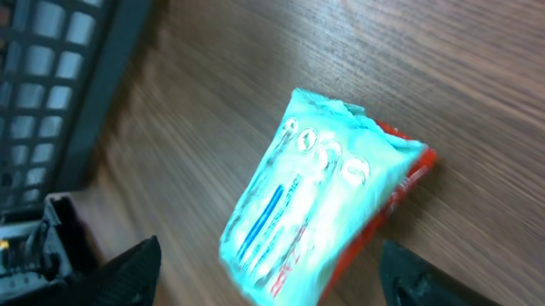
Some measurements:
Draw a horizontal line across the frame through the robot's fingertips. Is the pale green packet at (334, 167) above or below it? Above
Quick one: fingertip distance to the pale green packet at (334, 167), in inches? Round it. Roughly 2 inches
